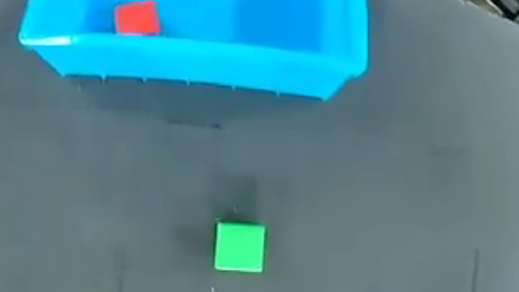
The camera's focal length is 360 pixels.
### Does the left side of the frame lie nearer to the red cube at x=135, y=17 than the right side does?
yes

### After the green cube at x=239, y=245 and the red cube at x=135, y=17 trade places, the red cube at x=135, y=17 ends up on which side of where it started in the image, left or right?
right

